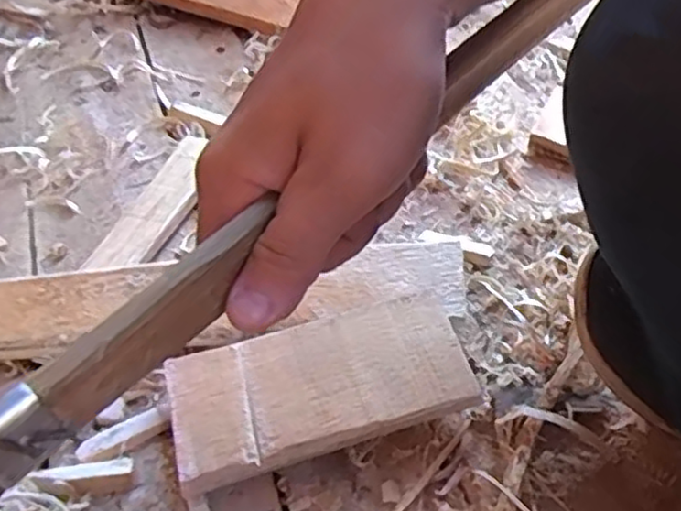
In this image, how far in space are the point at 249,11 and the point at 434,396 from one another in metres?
0.386

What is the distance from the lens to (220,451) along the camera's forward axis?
0.942 feet

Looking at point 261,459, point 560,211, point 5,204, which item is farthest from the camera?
point 5,204

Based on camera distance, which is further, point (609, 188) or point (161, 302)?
point (609, 188)

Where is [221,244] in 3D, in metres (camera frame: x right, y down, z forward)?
(-0.033, -0.003, 0.201)

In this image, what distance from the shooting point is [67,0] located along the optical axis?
0.618 m

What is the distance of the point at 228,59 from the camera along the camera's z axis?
0.541m

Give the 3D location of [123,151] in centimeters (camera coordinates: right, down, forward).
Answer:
(-14.0, -6.7, 46.8)

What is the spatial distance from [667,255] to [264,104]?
0.489 ft

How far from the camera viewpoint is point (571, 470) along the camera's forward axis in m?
0.294

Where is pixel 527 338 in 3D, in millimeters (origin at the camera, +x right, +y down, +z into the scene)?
(94, 42, 339)

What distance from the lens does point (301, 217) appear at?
0.658 feet

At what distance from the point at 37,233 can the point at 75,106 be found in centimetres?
12.7

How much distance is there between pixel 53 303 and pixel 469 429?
208 mm

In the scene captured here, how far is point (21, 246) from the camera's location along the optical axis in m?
0.411

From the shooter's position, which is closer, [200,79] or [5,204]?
[5,204]

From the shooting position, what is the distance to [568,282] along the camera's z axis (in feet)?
1.187

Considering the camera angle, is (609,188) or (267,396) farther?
(267,396)

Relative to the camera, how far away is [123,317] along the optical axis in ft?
0.609

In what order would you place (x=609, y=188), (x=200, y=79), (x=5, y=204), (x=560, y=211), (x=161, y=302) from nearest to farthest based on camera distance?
(x=161, y=302)
(x=609, y=188)
(x=560, y=211)
(x=5, y=204)
(x=200, y=79)

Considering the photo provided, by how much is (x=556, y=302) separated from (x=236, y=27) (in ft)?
1.205

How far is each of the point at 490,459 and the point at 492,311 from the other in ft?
0.287

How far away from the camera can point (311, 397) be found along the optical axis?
29.9cm
